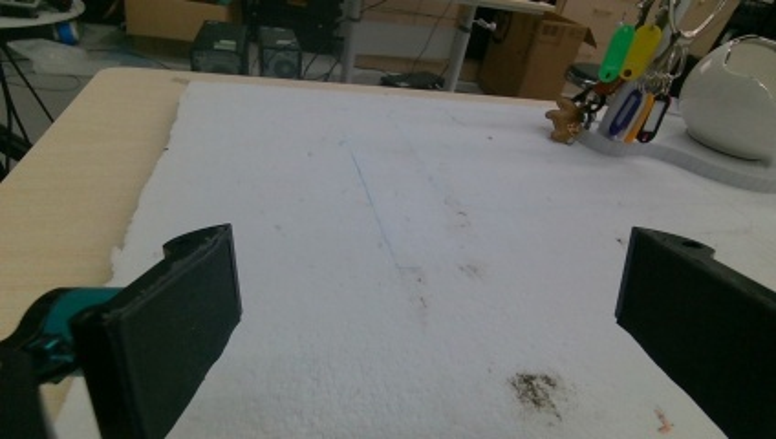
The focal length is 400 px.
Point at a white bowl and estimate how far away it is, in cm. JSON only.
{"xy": [729, 90], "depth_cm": 39.5}
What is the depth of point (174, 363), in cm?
6.4
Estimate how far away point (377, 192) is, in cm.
27.4
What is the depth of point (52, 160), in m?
0.27
